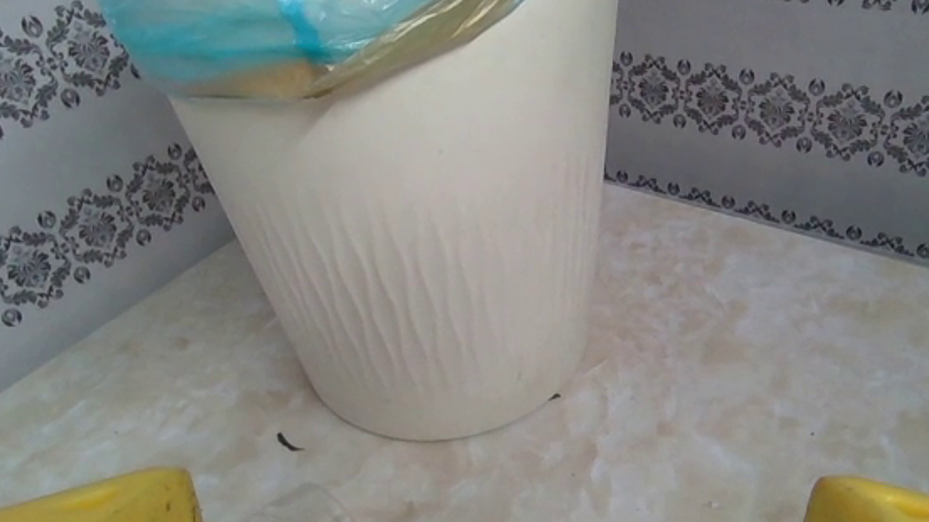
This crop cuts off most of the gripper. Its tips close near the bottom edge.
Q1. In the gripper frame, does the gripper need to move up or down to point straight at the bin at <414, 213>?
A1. Down.

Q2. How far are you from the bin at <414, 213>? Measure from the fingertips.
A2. 21.9 cm.

